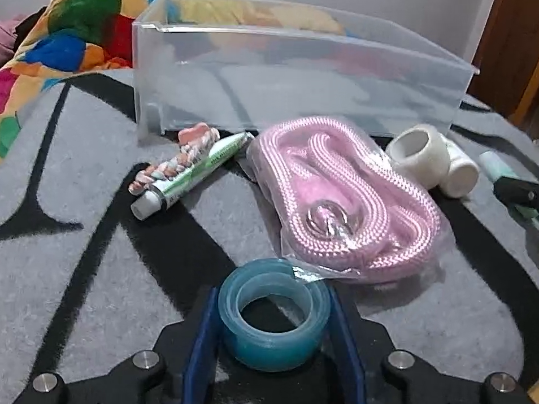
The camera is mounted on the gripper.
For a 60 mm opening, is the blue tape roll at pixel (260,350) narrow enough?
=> Yes.
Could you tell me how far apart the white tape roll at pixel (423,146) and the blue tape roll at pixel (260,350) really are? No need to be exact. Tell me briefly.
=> Close to 161 mm.
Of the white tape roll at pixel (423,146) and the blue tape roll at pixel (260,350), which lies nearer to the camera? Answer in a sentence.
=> Pretty sure it's the blue tape roll.
